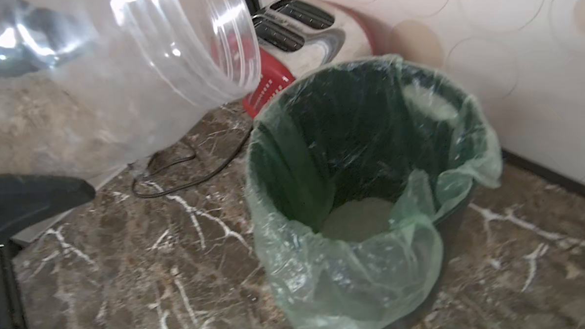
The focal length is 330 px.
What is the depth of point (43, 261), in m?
0.628
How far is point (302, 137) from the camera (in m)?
0.376
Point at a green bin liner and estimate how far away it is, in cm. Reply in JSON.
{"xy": [375, 127], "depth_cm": 39.1}
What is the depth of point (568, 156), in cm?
47.9
